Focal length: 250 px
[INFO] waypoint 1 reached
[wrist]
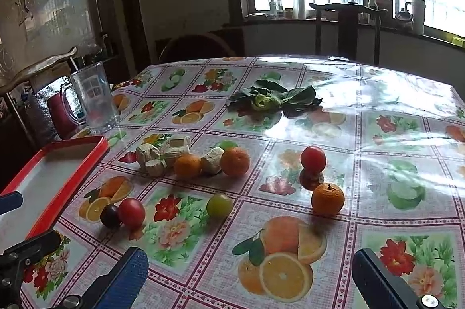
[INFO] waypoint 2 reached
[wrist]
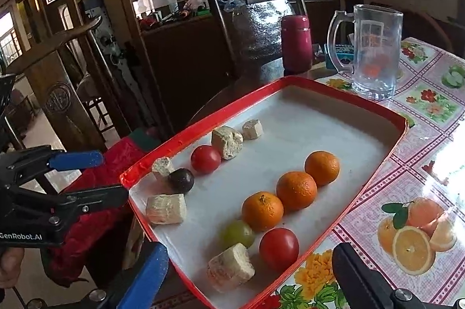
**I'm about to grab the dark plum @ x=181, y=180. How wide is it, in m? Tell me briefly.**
Probably around 0.027 metres.

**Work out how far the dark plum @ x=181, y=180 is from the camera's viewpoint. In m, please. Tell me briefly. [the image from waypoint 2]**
It's about 0.245 metres away.

